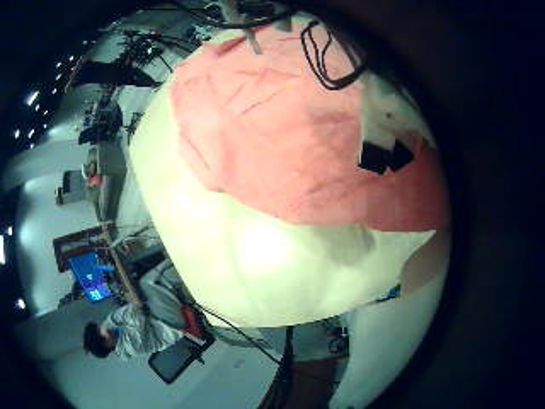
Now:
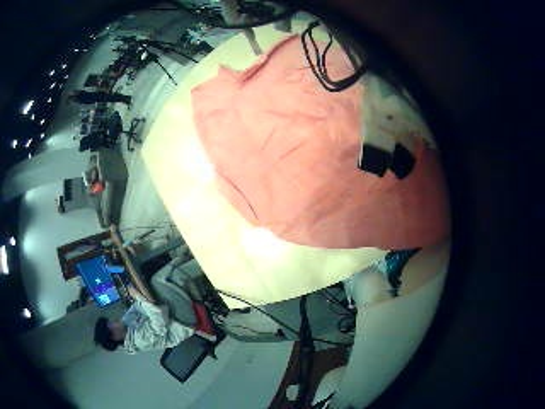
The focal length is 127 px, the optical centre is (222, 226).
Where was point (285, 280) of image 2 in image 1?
[272, 308]
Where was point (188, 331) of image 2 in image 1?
[177, 333]
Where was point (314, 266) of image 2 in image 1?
[307, 298]
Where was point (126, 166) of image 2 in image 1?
[125, 160]
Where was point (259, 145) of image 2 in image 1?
[248, 142]
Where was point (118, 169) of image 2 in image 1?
[117, 163]
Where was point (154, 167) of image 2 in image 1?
[139, 166]
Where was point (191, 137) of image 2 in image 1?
[174, 132]
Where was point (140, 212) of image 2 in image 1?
[136, 208]
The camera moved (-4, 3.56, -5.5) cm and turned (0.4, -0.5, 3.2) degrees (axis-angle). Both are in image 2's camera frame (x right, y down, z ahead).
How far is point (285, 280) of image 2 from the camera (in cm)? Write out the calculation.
Same point in image 1: (272, 308)
Lens distortion: too large to triangulate
Depth by eye ~ 28.7 cm
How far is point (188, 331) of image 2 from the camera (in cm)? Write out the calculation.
Same point in image 1: (177, 333)
Lens distortion: too large to triangulate
Depth by eye ~ 86.8 cm
